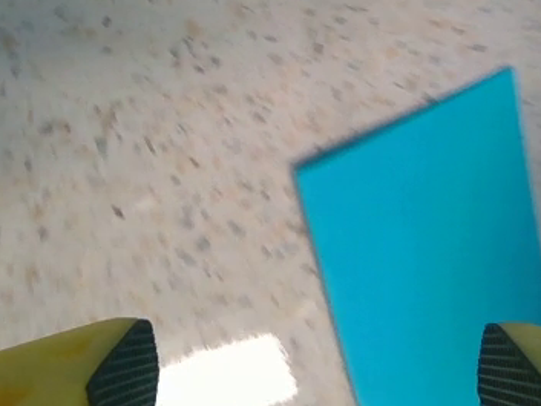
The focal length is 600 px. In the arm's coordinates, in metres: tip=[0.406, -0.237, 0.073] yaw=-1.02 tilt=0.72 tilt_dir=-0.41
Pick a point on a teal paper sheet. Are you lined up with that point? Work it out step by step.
Teal paper sheet: at (420, 210)
Where the gripper would land if lowered straight down: (168, 251)
Gap right in the picture ≈ 0.084 m
Gap up in the picture ≈ 0.000 m
Picture right, in the arm's axes = (cos(yaw), sin(yaw)) = (cos(-1.02), sin(-1.02)) = (0.523, -0.852)
Picture up, in the arm's axes = (-sin(yaw), cos(yaw)) = (0.852, 0.523)
Move = gap right × picture right + gap up × picture up = 0.084 × (0.523, -0.852) + 0.000 × (0.852, 0.523) = (0.044, -0.072) m
New position = tip + move = (0.406, -0.237) + (0.044, -0.072) = (0.450, -0.309) m
Length of the move = √(0.044² + (-0.072)²) = 0.084 m
Lined up (within 0.02 m)? 0.084 ≥ 0.02, so no
